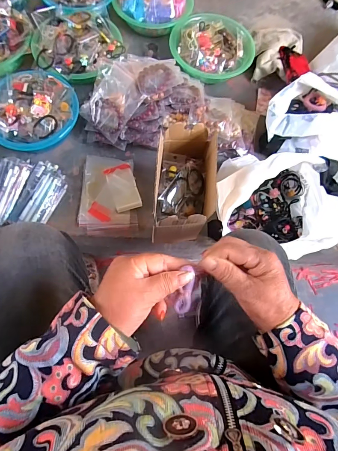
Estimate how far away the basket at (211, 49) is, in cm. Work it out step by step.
Edge pixels: (169, 48), (255, 48)
Real size ≈ 25.4 cm
Size in the image = 255 − 169 = 86 px
Focal length ≈ 300 px
Depth = focal length × real size ÷ size in the image = 300 × 25.4 ÷ 86 = 88.6 cm
